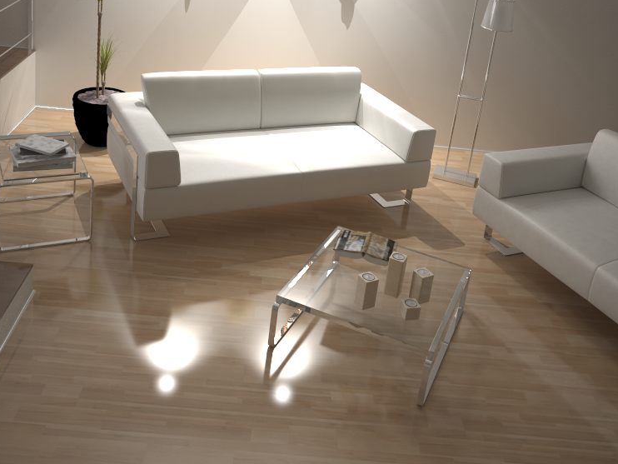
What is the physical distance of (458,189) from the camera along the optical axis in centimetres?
503

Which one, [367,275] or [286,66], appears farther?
[286,66]

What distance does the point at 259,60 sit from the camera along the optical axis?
528cm

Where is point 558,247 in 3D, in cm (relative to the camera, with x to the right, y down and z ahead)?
(124, 7, 373)

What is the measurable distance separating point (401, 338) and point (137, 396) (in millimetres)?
1064

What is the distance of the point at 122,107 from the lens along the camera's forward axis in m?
4.05

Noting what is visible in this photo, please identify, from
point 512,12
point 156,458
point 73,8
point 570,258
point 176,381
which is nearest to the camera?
point 156,458

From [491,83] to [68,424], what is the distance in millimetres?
3857

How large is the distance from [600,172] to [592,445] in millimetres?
1671

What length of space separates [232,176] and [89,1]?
2113 mm

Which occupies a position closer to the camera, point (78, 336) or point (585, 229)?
point (78, 336)

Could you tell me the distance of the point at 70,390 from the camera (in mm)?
2994

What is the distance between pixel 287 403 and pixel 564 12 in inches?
143

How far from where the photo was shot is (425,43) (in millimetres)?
5247

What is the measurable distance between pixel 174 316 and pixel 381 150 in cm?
168

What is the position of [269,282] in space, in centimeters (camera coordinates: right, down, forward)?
(-20, 25, 379)

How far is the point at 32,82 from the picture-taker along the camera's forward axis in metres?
5.27

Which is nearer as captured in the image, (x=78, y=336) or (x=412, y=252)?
(x=78, y=336)

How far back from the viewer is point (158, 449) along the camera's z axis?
281 cm

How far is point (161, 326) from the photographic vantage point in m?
3.39

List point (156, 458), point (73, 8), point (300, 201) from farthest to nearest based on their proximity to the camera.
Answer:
1. point (73, 8)
2. point (300, 201)
3. point (156, 458)

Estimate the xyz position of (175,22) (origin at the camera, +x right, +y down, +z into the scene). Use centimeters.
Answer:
(-98, -151, 512)

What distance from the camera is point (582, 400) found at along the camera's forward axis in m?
3.32
